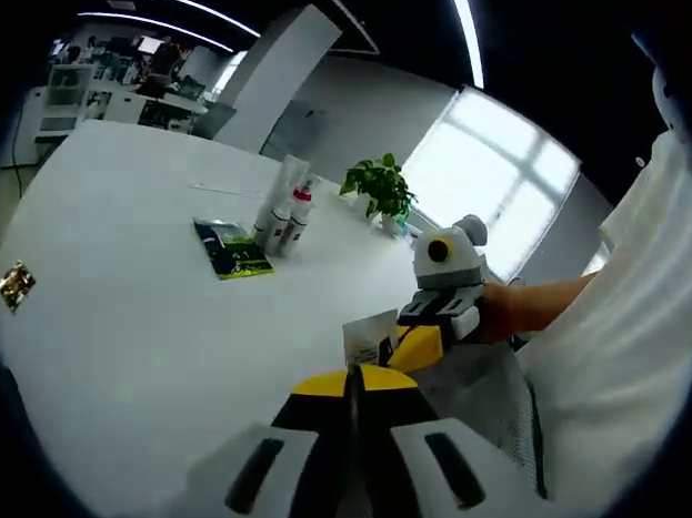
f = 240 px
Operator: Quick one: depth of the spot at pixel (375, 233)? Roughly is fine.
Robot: Estimated at 110 cm.
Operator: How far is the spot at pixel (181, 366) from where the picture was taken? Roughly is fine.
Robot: 17 cm.
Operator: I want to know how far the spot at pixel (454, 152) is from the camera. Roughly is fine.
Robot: Close to 223 cm.
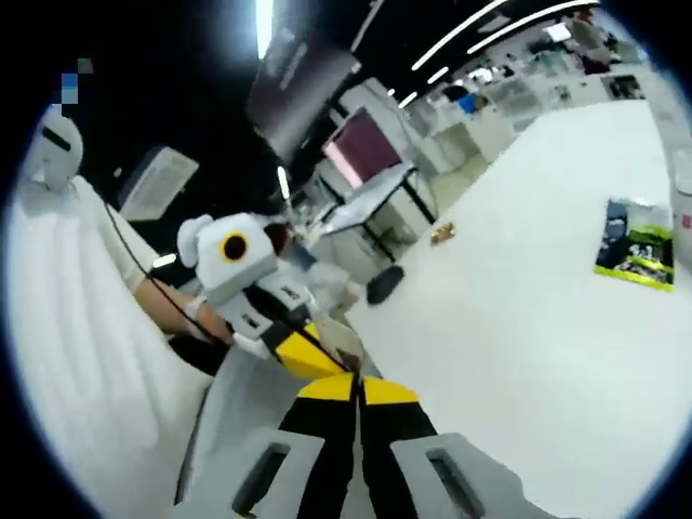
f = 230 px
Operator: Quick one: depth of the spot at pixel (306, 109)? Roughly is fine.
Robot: Estimated at 58 cm.
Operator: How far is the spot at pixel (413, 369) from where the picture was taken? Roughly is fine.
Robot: 26 cm.
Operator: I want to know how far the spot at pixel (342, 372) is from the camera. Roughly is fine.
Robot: Close to 13 cm.
